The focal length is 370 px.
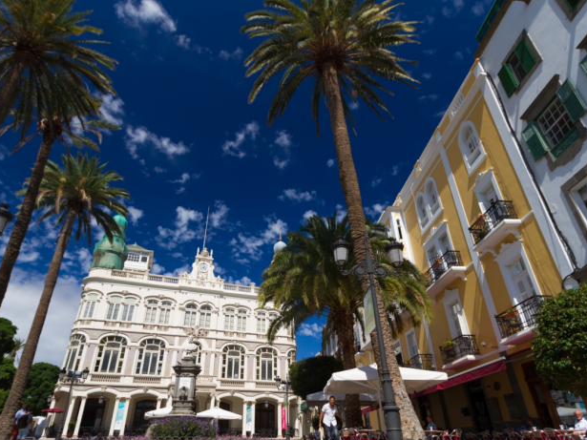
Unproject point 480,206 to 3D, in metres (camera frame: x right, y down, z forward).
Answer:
(7.85, -0.54, 15.94)

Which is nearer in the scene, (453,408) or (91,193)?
(453,408)

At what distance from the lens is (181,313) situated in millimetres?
36961

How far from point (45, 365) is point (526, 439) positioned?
52866mm

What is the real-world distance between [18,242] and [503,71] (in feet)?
69.4

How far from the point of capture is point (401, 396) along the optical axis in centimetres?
1012

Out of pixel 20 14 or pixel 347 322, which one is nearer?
pixel 20 14

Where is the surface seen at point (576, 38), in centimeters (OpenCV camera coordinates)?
(869, -556, 1183)

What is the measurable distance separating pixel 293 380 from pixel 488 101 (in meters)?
20.1

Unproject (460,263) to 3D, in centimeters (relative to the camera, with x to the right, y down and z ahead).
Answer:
(746, 199, 1688)

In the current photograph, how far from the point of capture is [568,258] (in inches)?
455

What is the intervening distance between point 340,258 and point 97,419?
111 feet

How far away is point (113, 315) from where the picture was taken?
113ft

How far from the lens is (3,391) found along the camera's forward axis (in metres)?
37.0

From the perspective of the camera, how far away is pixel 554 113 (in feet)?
42.4

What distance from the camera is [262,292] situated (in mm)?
19472

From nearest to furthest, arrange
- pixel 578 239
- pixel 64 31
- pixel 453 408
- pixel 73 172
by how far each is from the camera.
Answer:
pixel 578 239, pixel 64 31, pixel 453 408, pixel 73 172

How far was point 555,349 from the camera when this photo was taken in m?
6.20

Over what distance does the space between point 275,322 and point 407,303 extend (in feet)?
27.2

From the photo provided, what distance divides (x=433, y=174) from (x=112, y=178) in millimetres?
19518

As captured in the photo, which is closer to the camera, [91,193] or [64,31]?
[64,31]

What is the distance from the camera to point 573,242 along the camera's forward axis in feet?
37.9

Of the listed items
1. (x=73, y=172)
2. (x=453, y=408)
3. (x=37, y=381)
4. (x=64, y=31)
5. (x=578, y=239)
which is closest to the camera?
(x=578, y=239)
